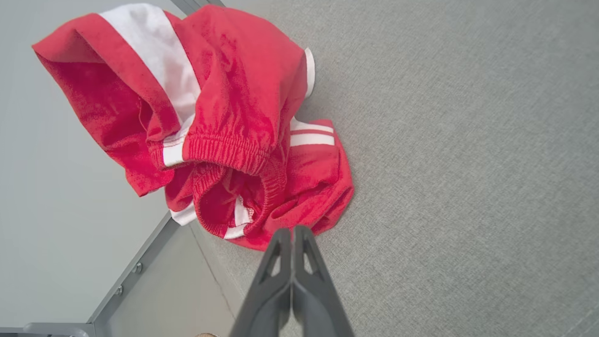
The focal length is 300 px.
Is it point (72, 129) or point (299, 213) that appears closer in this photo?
point (299, 213)

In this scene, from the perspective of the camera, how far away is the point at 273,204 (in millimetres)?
213

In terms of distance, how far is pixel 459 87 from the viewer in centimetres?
19.9

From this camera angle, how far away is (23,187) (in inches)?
23.99

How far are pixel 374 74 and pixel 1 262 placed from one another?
0.912 metres

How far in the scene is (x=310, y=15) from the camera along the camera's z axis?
1.038 feet

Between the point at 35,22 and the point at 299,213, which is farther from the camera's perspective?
the point at 35,22

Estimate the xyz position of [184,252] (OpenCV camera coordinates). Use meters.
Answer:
(-0.344, 0.251, 0.864)

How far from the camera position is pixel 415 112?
20.9 cm

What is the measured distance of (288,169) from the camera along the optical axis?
8.77 inches

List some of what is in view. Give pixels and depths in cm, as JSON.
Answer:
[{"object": "clothing", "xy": [215, 117], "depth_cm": 18.3}]

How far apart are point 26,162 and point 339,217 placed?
0.704 meters

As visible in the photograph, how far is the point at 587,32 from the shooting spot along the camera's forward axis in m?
0.170

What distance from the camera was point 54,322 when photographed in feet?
2.654

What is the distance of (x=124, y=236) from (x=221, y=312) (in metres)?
0.362

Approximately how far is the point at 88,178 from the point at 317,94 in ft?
2.169

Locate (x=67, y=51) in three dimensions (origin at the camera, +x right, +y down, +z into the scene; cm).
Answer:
(-13.6, -6.9, 17.8)

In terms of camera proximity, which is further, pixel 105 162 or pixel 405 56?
pixel 105 162
